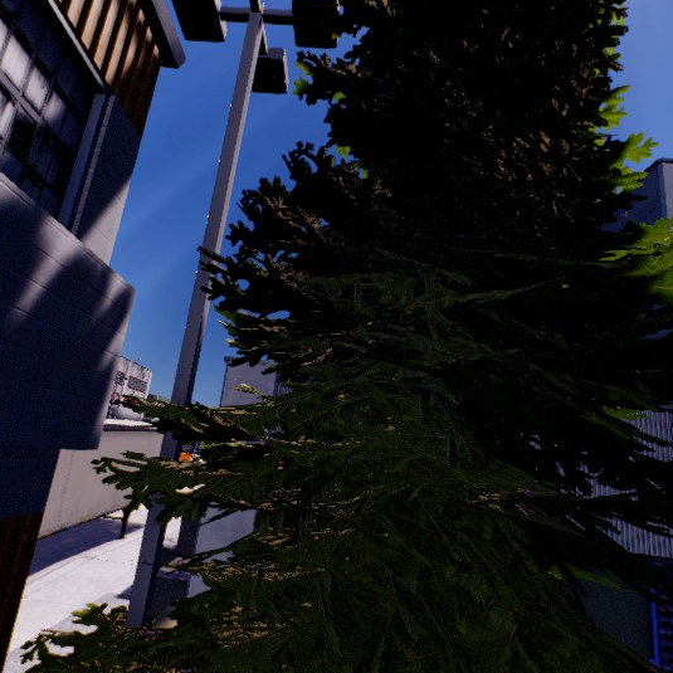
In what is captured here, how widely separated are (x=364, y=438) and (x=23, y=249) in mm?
2474

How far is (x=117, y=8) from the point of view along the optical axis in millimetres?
3482

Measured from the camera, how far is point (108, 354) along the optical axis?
133 inches

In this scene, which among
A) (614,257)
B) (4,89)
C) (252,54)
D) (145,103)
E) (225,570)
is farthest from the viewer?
(252,54)

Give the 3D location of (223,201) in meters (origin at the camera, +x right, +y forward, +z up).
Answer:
(-1.49, 5.26, 1.72)

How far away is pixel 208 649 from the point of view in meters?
2.74

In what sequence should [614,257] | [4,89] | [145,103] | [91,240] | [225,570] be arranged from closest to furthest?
[225,570]
[4,89]
[91,240]
[145,103]
[614,257]

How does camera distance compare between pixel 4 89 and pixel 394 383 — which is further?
pixel 394 383

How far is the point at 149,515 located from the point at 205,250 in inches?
113

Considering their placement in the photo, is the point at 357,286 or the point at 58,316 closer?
the point at 58,316

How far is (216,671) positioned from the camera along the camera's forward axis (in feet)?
7.90

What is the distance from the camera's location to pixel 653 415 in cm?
742

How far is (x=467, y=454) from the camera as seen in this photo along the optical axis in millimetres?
3101

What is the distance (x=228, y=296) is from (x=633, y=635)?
828 cm

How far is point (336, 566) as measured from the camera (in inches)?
105

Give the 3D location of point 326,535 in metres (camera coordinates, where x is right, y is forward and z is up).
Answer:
(-0.09, 3.17, -1.62)

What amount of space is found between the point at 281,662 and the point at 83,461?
10320mm

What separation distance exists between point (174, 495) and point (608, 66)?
4868 millimetres

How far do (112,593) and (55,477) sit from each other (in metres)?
3.22

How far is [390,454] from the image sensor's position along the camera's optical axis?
2462 millimetres

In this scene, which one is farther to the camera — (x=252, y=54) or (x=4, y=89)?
(x=252, y=54)

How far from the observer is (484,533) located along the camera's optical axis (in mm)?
2677

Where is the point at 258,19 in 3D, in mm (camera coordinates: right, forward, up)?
(-1176, 6170, 4635)
